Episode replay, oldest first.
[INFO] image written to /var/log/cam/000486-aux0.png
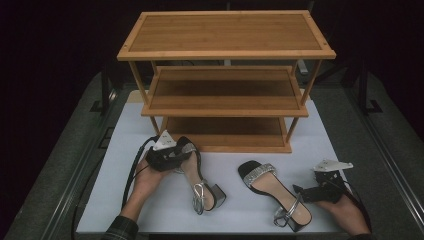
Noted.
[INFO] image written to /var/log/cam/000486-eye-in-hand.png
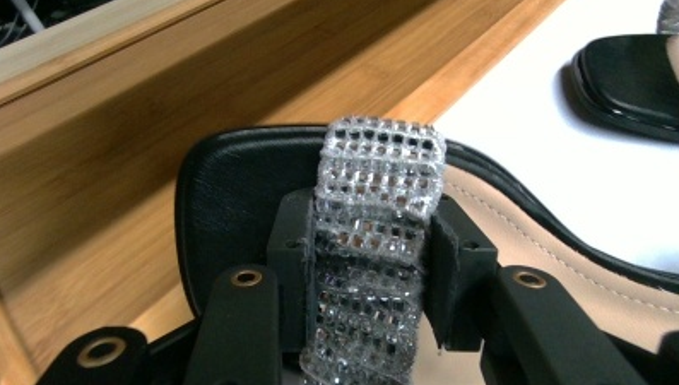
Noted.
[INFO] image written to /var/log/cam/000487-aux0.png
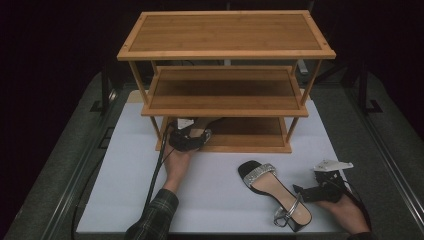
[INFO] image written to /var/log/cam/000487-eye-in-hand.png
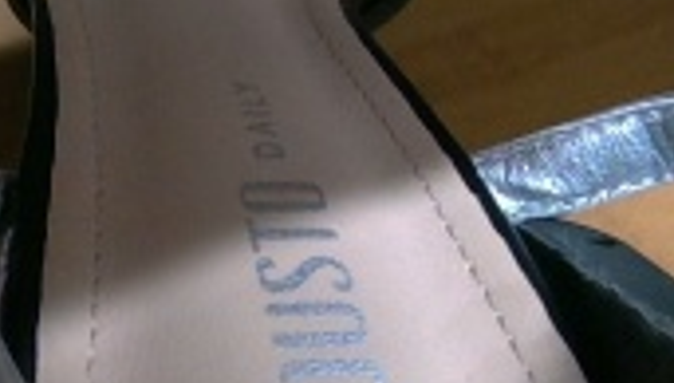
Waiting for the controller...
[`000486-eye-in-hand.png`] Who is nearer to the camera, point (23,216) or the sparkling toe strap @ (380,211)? sparkling toe strap @ (380,211)
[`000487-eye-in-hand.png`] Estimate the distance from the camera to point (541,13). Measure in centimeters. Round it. 22
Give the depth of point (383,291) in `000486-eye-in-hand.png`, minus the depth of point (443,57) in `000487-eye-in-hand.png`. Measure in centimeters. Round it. -11
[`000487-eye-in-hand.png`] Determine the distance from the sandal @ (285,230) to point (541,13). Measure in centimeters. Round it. 15
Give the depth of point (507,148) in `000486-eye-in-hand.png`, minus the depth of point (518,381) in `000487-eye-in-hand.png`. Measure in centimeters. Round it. 12
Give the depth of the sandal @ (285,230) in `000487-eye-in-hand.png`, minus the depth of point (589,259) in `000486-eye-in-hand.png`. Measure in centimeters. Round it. -7
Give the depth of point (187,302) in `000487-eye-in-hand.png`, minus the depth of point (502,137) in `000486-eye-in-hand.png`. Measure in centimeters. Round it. -13
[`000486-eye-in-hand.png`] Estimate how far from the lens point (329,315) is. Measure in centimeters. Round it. 9
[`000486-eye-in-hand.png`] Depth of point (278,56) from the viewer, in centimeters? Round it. 25
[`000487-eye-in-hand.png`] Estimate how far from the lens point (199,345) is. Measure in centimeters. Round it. 8
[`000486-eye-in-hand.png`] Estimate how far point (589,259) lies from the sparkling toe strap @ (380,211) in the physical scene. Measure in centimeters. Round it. 11
